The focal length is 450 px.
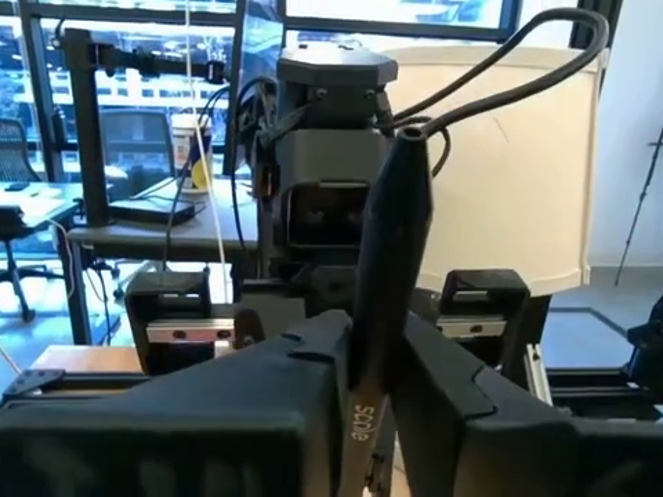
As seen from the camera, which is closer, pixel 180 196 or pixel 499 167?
pixel 499 167

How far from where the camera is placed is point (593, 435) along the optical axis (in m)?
0.042

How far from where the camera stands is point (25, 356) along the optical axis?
2098 millimetres

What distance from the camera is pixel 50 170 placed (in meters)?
3.041

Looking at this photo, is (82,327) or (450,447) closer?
(450,447)

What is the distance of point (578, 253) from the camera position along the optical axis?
41.9 cm

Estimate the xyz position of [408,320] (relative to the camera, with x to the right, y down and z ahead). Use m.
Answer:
(0.016, 0.015, 0.095)

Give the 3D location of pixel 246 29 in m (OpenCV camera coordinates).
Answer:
(-0.155, -0.399, 0.808)

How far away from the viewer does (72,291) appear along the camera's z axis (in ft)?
6.461

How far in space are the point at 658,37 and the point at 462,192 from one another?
12.706 feet

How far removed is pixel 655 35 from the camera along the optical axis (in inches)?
127.16

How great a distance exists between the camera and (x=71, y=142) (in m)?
3.071

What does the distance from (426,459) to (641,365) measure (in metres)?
0.817

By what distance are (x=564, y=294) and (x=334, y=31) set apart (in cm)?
246.4

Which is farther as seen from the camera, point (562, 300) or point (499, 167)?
point (562, 300)

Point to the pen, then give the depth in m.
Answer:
(399, 249), 0.079 m

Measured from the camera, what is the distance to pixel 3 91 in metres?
2.924

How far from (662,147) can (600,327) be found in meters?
1.666
